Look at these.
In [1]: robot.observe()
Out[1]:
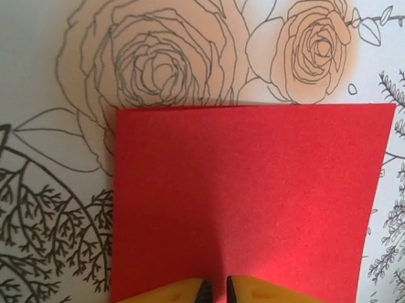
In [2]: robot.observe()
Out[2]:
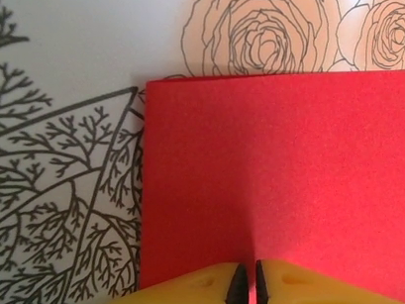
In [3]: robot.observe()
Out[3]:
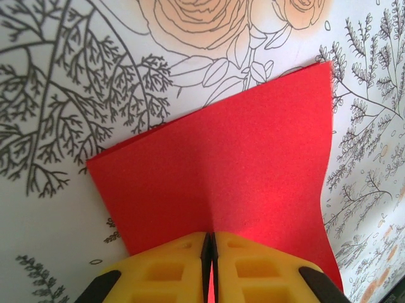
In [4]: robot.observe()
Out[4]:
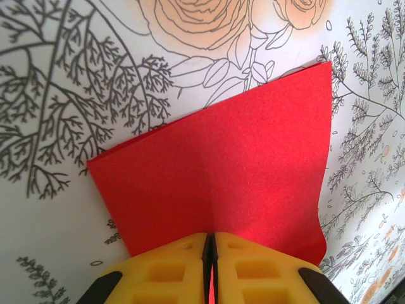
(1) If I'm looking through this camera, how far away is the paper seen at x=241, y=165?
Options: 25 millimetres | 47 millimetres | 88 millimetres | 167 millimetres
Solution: 88 millimetres
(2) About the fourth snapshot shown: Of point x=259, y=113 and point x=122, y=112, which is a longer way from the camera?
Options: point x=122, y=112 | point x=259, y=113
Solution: point x=259, y=113
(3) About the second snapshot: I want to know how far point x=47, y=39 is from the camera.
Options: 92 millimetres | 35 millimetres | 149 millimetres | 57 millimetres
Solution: 57 millimetres
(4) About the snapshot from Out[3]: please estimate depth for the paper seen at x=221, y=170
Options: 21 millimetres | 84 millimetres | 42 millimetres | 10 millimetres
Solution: 84 millimetres
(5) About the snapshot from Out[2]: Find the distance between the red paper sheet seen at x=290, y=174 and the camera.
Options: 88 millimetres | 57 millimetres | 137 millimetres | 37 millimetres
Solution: 88 millimetres
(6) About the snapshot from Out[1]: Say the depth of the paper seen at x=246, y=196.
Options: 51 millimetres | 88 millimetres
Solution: 88 millimetres
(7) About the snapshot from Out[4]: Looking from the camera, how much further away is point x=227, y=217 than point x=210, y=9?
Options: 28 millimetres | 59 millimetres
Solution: 28 millimetres
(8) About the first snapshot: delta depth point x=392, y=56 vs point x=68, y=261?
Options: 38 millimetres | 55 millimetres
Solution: 38 millimetres
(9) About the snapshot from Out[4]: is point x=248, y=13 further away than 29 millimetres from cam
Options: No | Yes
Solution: Yes
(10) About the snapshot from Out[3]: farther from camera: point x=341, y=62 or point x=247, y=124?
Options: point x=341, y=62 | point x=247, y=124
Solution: point x=341, y=62
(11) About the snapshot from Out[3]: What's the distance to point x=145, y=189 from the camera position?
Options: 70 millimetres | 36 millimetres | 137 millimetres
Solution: 70 millimetres
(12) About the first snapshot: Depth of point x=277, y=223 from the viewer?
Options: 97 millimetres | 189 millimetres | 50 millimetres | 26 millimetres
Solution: 97 millimetres
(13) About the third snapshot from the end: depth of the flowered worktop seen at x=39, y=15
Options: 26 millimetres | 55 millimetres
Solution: 55 millimetres
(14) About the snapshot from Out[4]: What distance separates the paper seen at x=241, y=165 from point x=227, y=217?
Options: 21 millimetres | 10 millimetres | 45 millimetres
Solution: 21 millimetres
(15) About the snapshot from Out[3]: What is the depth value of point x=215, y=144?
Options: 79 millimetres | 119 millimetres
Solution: 79 millimetres
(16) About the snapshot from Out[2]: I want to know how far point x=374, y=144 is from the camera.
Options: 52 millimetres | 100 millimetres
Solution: 100 millimetres
